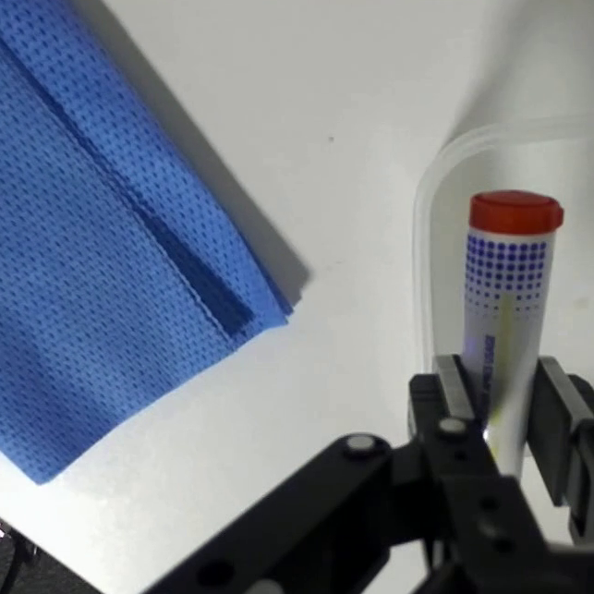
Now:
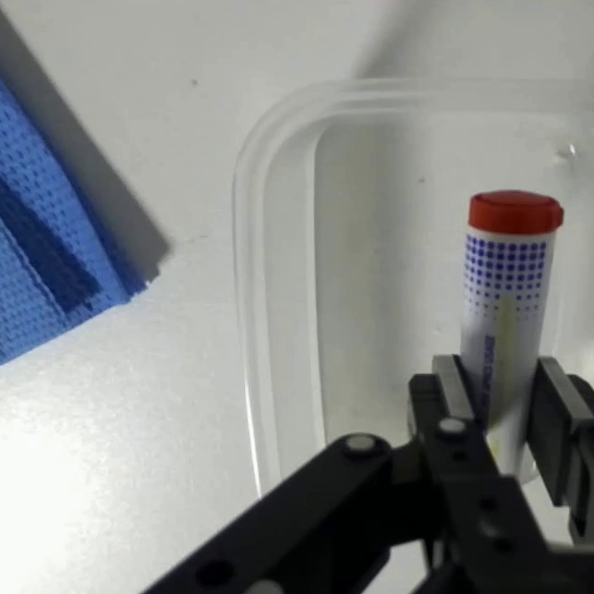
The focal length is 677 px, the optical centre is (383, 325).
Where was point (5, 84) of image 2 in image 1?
[181, 154]
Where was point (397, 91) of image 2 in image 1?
[491, 128]
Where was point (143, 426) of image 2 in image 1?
[285, 435]
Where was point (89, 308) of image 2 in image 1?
[243, 334]
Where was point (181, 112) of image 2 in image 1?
[320, 162]
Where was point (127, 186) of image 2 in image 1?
[276, 227]
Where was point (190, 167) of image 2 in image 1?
[327, 206]
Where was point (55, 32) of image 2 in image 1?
[219, 109]
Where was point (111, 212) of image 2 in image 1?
[261, 251]
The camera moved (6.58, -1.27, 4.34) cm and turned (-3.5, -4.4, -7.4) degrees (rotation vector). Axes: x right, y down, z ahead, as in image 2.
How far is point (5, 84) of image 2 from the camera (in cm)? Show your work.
In image 1: (181, 154)
Lens distortion: small
With the camera's turn undone = (181, 154) rotated by (3.5, 4.4, 7.4) degrees = (259, 92)
Parallax in x = 259 - 5 = 254 px
Pixels from centre = 259 - 383 = -124 px
Depth = (focal length · move right - pixels from centre · move ahead) / parallax = (677 · 6.58 - (-124) · 4.34) / 254 = (4454.66 - (-538.16)) / 254 = 4992.82 / 254 = 19.7 cm
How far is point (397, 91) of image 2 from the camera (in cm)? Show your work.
In image 1: (491, 128)
Lens distortion: small
With the camera's turn undone = (491, 128) rotated by (3.5, 4.4, 7.4) degrees = (576, 98)
Parallax in x = 576 - 397 = 179 px
Pixels from centre = 576 - 383 = 193 px
Depth = (focal length · move right - pixels from centre · move ahead) / parallax = (677 · 6.58 - 193 · 4.34) / 179 = (4454.66 - 837.62) / 179 = 3617.04 / 179 = 20.2 cm
